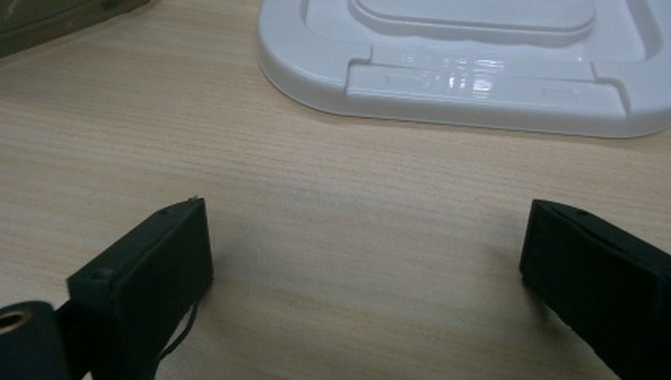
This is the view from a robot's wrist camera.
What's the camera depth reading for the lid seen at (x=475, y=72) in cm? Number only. 12.2
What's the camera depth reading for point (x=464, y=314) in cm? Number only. 9.2
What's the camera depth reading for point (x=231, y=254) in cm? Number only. 10.0
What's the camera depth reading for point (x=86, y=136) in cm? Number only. 12.0
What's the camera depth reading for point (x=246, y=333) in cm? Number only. 9.0
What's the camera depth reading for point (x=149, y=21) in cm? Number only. 14.9
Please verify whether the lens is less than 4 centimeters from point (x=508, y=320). Nope
